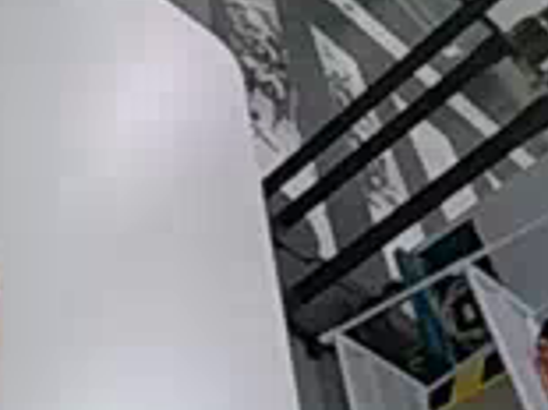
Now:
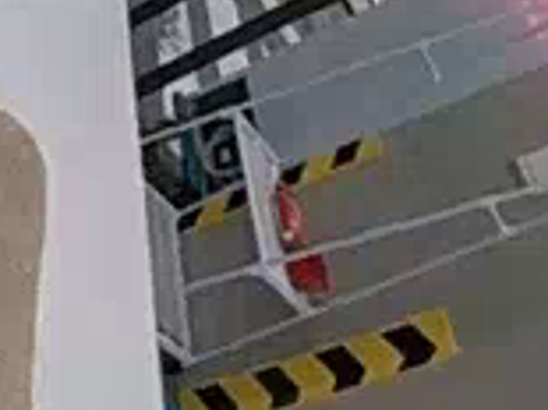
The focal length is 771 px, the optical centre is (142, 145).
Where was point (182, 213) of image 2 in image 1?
[430, 389]
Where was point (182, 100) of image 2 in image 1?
[405, 257]
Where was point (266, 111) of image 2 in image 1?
[506, 256]
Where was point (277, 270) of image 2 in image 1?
out of view
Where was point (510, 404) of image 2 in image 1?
out of view
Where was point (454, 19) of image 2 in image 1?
out of view
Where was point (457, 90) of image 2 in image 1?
out of view
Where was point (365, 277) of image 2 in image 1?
out of view
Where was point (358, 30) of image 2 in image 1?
out of view
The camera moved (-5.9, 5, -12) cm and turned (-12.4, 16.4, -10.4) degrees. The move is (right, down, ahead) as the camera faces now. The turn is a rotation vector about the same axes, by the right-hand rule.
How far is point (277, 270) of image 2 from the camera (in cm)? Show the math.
Match in image 1: out of view, so can't triangulate
Depth: about 192.3 cm
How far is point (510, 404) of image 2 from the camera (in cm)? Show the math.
Match in image 1: out of view, so can't triangulate
Depth: about 223.8 cm
